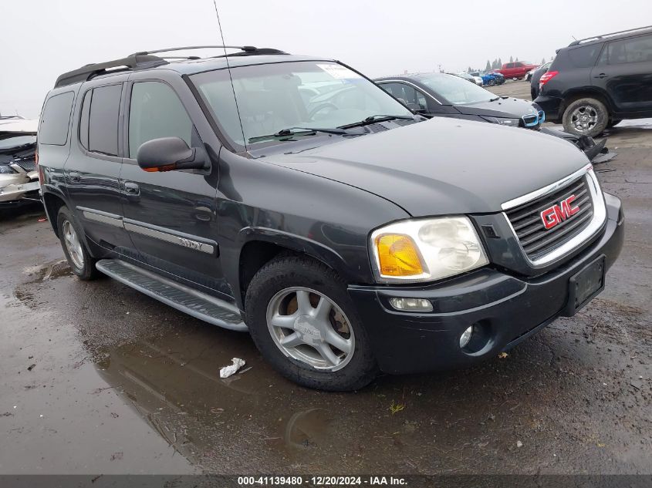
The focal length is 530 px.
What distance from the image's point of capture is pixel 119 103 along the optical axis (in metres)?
3.77

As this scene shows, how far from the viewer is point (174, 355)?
3.47 metres

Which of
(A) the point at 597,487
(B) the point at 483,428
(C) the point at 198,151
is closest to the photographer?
(A) the point at 597,487

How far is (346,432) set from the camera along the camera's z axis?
8.23 feet

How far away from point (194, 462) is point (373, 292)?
3.79 ft

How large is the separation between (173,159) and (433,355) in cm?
166

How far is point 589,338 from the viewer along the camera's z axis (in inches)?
121

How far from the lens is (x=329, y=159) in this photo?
107 inches

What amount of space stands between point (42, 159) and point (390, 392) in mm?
3946

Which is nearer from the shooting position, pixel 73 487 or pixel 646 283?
pixel 73 487

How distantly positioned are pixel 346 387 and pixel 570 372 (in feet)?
3.86

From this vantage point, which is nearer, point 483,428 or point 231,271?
point 483,428

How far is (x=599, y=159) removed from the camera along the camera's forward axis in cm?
777

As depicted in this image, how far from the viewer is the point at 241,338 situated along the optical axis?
3.58m

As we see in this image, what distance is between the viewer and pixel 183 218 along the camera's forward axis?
315 cm

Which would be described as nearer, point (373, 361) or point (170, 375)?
point (373, 361)

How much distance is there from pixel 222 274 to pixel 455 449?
1.56m

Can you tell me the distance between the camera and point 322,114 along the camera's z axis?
346 cm

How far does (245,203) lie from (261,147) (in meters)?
0.43

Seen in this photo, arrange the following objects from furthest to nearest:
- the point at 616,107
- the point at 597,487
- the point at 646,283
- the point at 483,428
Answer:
the point at 616,107 → the point at 646,283 → the point at 483,428 → the point at 597,487

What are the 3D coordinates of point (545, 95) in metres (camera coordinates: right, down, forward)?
(4.02, -2.73, 9.68)

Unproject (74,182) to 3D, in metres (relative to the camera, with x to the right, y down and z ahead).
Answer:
(-2.04, -0.50, 4.29)

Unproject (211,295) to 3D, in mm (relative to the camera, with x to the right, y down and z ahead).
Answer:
(-727, 327, 3340)
